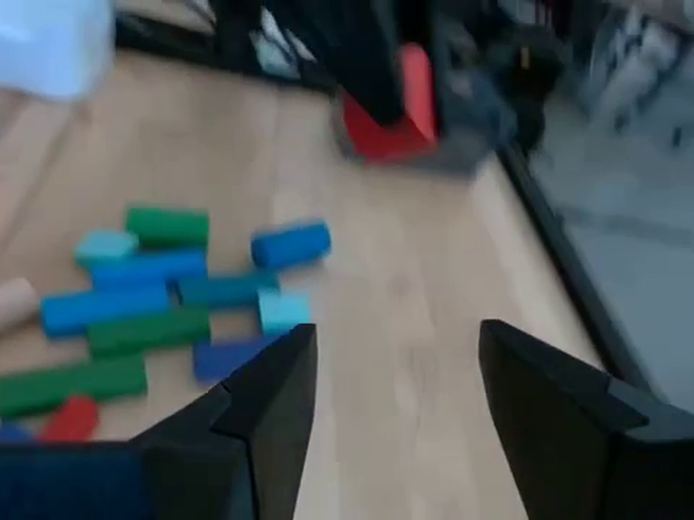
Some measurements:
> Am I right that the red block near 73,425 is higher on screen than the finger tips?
No
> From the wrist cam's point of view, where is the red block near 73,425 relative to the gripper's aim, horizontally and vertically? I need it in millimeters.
Left 160 millimeters, then down 114 millimeters
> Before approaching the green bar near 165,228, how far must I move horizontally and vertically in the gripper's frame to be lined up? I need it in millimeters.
Left 149 millimeters, then down 43 millimeters
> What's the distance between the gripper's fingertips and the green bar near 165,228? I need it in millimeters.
Around 286 millimeters
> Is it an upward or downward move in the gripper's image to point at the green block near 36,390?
Down
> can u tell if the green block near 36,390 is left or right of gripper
Left
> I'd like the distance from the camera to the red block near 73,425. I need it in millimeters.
Around 251 millimeters
